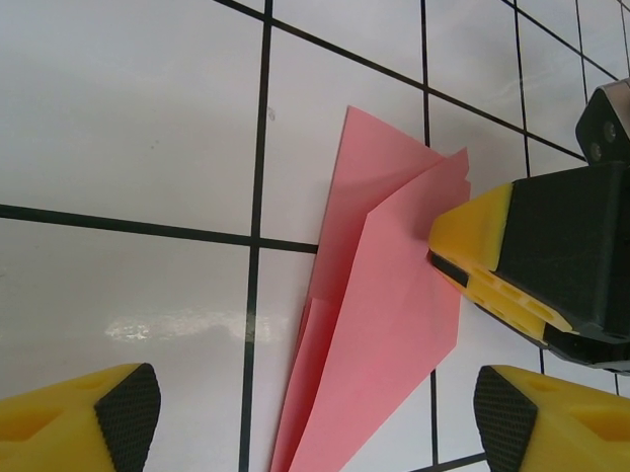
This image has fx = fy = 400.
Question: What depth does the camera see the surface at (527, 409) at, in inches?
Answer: About 2.9 inches.

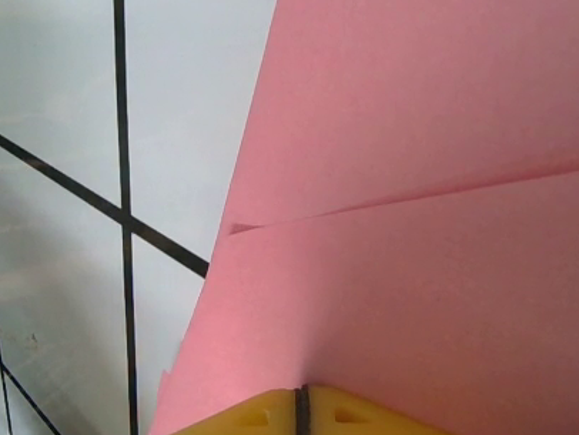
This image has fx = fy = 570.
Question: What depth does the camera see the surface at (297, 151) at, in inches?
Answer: About 3.3 inches.

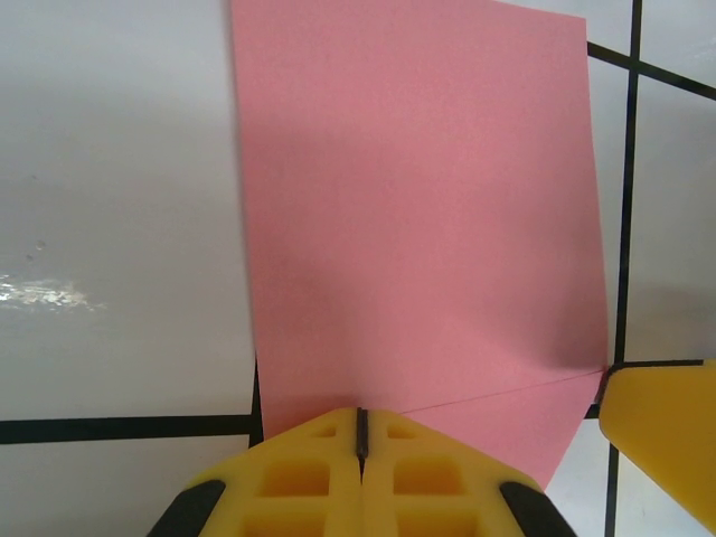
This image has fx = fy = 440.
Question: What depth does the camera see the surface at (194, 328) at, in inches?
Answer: About 3.3 inches.

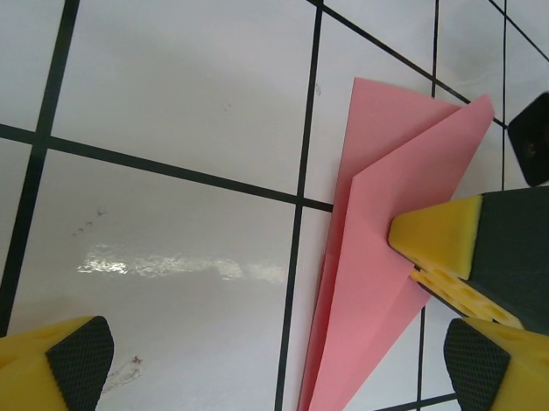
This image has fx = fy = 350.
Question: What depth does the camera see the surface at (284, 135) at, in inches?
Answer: About 6.1 inches.

